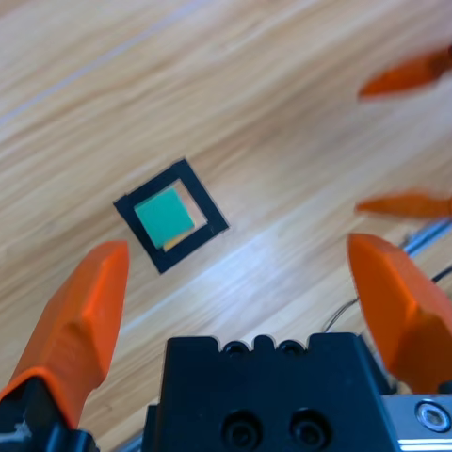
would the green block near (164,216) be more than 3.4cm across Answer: yes
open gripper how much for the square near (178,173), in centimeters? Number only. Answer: 10
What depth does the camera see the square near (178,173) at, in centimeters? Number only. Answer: 45
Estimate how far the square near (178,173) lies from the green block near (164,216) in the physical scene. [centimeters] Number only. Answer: 6
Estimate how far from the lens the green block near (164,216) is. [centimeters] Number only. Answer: 43
